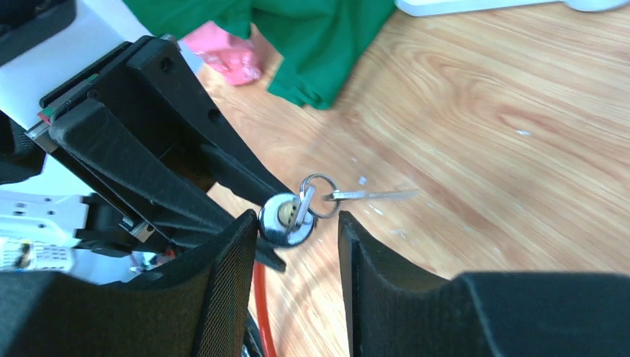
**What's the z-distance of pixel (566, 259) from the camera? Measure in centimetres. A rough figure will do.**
Around 24 cm

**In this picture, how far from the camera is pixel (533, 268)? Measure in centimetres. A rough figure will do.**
Around 25 cm

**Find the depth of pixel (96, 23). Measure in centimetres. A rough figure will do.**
Around 14 cm

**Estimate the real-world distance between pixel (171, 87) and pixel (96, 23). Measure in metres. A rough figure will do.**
Around 0.04 m

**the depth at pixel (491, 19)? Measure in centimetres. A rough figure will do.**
Around 32 cm

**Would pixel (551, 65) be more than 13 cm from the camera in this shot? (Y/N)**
Y

